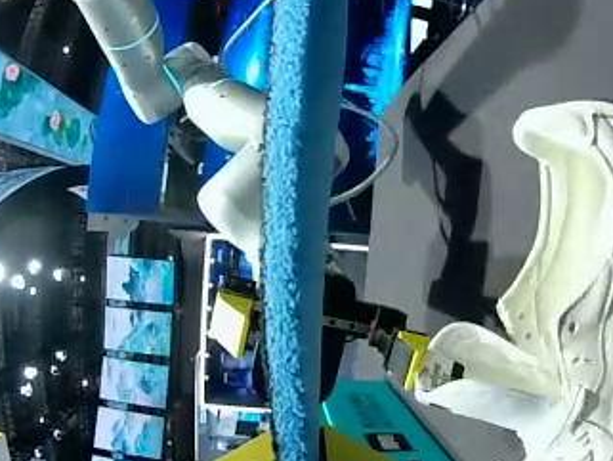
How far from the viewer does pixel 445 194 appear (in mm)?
566

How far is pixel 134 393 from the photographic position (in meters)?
6.067

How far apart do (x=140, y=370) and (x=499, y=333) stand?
6.864 m

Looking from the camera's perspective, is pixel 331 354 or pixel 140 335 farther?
pixel 140 335

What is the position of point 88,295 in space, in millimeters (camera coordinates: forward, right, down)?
(6106, -3707, 1000)

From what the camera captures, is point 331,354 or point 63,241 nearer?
point 331,354

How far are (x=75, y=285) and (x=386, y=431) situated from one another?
6.914m

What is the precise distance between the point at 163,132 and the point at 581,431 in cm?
238.8

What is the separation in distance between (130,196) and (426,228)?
2000 mm

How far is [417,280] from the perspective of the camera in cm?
64.5

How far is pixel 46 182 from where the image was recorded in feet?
16.398

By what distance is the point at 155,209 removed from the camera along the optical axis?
88.02 inches

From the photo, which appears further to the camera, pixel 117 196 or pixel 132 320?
pixel 132 320

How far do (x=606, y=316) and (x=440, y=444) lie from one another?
41.1 centimetres

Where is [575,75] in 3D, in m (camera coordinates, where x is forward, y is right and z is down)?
(0.284, 0.235, -0.147)

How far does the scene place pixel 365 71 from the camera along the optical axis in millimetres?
2354

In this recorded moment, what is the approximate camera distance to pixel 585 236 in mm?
206

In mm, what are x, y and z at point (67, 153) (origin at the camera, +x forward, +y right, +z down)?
(5039, -3418, -1189)

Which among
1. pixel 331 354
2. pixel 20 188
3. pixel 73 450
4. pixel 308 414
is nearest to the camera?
pixel 308 414

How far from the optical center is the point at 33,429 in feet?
15.509

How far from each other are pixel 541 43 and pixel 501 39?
0.091m

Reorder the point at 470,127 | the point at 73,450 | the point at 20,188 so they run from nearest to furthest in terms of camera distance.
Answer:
the point at 470,127
the point at 20,188
the point at 73,450

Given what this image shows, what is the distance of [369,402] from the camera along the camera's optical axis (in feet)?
2.019
